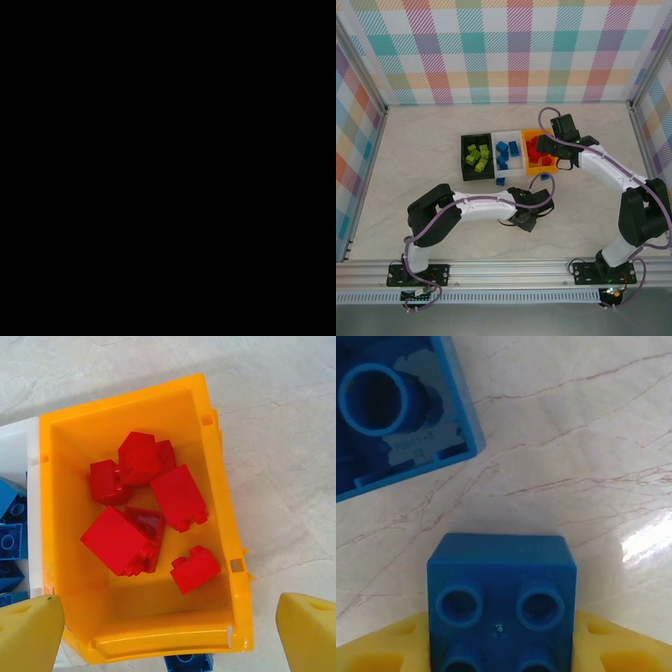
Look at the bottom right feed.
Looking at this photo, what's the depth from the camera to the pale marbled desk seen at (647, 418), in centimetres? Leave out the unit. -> 8.4
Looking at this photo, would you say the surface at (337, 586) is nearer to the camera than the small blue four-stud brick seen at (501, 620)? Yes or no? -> no
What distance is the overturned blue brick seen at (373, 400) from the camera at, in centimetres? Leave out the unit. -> 7.7
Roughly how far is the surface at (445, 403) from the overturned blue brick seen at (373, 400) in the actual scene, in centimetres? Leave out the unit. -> 1.7
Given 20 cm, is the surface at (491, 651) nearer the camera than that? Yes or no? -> yes
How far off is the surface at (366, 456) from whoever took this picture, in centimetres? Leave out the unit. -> 8.7
